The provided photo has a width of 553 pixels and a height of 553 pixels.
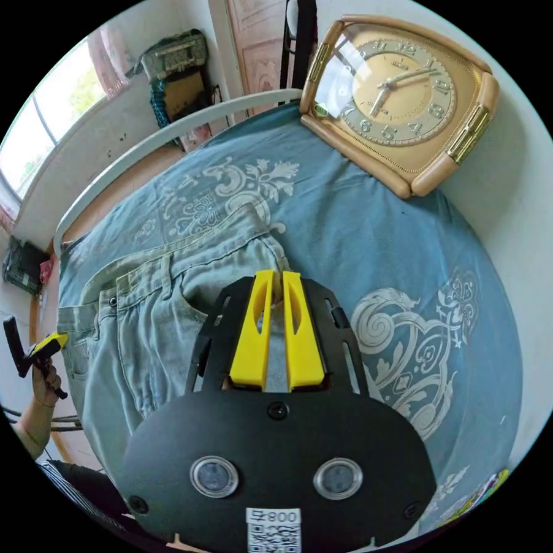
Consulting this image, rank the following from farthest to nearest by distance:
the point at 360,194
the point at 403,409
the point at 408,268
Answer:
the point at 360,194
the point at 408,268
the point at 403,409

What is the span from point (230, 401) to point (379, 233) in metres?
0.295

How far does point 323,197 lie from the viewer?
280 millimetres

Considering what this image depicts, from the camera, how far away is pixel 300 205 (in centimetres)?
27.7

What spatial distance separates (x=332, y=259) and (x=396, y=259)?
10.7 cm

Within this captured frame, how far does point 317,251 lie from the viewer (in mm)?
244

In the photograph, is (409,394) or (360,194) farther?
(360,194)

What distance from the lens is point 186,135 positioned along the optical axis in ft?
4.182

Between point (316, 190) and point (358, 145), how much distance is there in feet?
0.611

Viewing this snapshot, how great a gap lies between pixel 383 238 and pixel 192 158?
48.6 cm

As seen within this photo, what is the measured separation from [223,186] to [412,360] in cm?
44.3

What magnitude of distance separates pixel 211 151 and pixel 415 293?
1.786ft

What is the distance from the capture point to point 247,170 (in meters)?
0.326

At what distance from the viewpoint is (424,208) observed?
256 mm

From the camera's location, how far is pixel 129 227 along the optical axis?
0.306 m

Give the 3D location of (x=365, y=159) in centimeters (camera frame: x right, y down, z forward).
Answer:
(19.2, -25.4, 29.2)

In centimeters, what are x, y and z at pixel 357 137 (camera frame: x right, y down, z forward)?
(19.0, -32.9, 30.2)

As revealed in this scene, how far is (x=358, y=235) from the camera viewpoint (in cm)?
24.9

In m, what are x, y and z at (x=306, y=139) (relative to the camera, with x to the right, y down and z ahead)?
(0.076, -0.353, 0.358)

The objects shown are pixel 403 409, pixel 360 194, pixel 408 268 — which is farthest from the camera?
pixel 360 194

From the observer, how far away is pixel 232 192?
30.4cm

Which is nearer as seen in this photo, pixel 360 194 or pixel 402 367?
pixel 402 367

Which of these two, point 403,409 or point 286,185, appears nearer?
point 403,409
